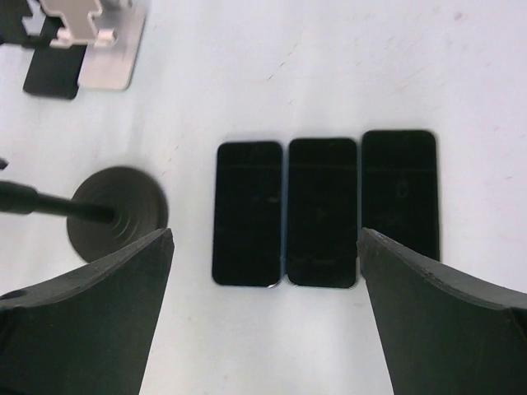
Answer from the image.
Which way is the phone @ (248, 213) from the gripper, left or right?
Left.
How far laterally do the gripper fingers have to travel to be aligned with the black round-based stand @ (125, 189)? I need it in cm. Round it.
Left by 15 centimetres.
Is the gripper going to be short of the phone @ (248, 213) even after moving 5 centimetres in the direction it points?
Yes.
How much distance separates the camera from the black round-based stand @ (125, 189)? I need it in cm. Round it.
34 centimetres.
